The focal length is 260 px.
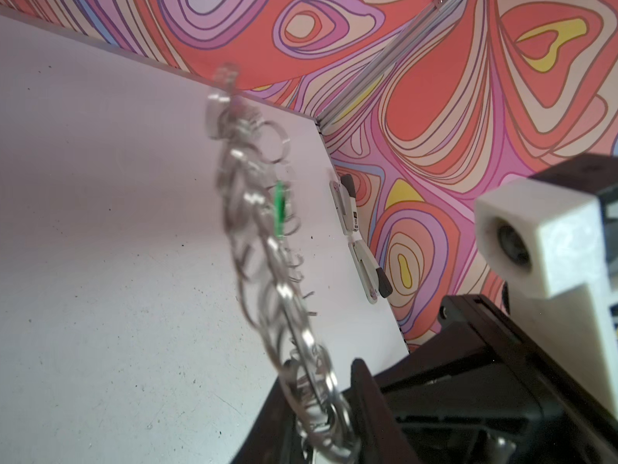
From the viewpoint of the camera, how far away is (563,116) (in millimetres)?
484

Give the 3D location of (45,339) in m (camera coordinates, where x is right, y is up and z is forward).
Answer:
(-0.252, -0.096, 0.268)

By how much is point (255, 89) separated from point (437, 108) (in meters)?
0.467

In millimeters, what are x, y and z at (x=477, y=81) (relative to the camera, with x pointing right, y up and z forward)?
(395, 329, 576)

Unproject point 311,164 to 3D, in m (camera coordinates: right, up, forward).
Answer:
(0.009, 0.170, 0.699)

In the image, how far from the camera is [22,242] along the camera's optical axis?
283 millimetres

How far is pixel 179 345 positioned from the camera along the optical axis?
0.339 m

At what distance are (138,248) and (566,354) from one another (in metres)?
0.410

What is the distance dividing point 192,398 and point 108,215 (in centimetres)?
23.6

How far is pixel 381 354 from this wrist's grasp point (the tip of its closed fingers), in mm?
566

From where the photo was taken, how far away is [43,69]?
35.8 cm

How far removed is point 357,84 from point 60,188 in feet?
2.375

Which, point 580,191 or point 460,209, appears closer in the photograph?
point 580,191

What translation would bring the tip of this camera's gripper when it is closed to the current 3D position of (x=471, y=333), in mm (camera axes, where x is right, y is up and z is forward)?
(76, 2, 31)

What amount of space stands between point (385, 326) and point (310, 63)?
651mm

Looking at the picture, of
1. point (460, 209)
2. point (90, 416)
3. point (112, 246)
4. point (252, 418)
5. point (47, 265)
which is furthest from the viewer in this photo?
point (460, 209)

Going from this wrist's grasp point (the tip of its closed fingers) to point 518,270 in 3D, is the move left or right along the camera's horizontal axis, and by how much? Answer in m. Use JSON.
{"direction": "right", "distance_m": 0.071}

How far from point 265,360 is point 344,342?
19.0cm

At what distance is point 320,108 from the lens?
82.6cm

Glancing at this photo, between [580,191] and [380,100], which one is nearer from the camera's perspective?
[580,191]

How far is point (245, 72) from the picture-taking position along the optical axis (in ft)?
1.996

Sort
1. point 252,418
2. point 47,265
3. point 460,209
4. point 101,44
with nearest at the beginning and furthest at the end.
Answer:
1. point 47,265
2. point 252,418
3. point 101,44
4. point 460,209

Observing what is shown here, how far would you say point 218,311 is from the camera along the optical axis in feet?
1.268

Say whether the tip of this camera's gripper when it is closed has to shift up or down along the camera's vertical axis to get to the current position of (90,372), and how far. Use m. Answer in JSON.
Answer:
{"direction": "down", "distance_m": 0.083}

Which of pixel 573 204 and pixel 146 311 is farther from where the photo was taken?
pixel 146 311

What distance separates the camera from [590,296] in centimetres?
7.8

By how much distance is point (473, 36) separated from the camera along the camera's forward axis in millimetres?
576
